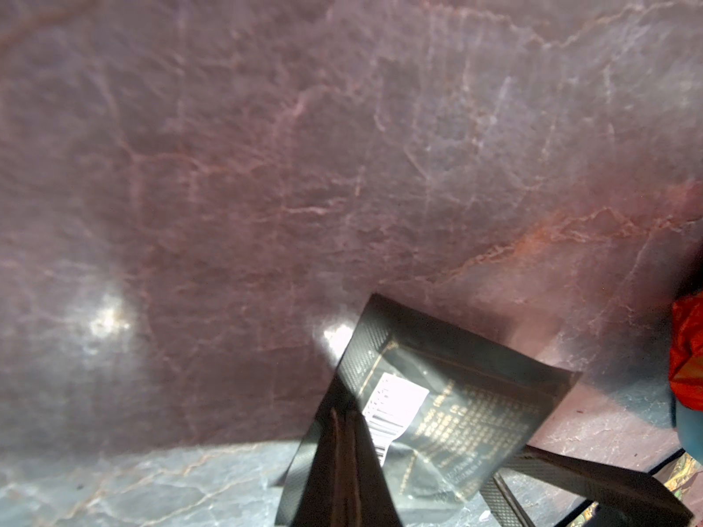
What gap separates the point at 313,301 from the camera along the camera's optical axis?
7.5 cm

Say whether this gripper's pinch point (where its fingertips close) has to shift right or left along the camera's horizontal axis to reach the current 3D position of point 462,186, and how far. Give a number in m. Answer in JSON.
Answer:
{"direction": "right", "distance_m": 0.030}

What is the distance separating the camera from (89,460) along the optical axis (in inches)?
2.78

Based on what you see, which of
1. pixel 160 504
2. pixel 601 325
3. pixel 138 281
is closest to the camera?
pixel 138 281

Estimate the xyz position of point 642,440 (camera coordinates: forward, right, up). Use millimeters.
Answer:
(219, 210, -120)

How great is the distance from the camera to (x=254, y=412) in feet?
0.27

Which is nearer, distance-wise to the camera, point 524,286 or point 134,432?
point 134,432

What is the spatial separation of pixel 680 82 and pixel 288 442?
0.512 ft

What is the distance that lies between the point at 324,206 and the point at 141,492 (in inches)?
3.49

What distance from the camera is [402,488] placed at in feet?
0.36

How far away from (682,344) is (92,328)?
0.726 ft

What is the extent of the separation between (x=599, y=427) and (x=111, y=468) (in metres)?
0.24

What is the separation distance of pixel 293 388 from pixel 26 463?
0.199 ft

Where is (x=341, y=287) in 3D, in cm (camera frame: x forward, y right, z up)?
(7.6, -0.3, -0.6)

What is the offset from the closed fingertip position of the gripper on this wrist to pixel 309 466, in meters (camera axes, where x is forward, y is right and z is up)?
(0.001, -0.012, -0.012)

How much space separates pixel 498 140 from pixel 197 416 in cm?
10.2

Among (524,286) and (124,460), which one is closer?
(124,460)

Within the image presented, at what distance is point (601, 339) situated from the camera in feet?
0.45

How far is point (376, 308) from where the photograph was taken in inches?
3.24

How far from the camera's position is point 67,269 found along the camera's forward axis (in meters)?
0.05

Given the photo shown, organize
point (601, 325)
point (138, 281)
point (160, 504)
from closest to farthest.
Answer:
point (138, 281), point (160, 504), point (601, 325)

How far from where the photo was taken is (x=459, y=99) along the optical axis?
0.07m

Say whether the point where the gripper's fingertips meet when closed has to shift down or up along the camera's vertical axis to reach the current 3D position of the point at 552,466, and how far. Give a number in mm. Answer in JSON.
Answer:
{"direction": "down", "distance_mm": 26}

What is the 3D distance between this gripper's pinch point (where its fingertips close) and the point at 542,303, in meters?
0.08

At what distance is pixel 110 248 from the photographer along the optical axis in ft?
0.18

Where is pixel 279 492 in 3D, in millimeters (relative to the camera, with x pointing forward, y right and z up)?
(100, -24, -73)

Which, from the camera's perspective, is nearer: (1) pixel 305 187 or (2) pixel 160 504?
(1) pixel 305 187
